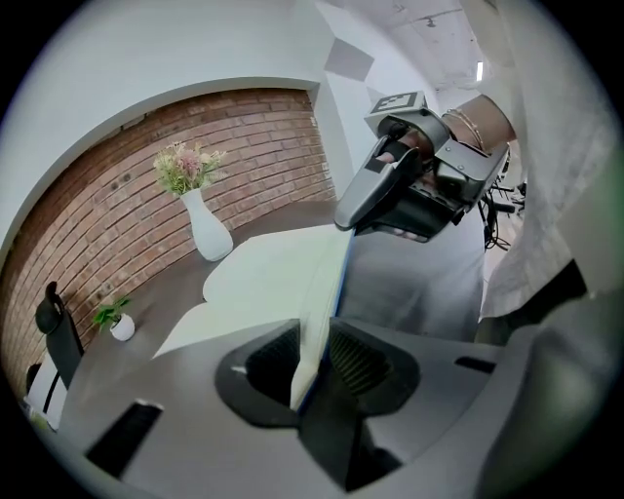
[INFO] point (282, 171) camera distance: 740 mm
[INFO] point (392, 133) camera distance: 118 mm
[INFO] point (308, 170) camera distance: 832 mm
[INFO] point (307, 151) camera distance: 796 mm
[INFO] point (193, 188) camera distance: 306 mm
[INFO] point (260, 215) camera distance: 731 mm
